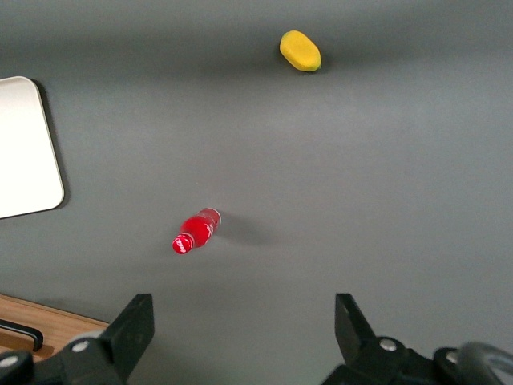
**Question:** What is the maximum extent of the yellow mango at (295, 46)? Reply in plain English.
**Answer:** It measures roughly 0.079 meters.

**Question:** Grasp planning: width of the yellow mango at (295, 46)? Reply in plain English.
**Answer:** Something like 0.048 meters.

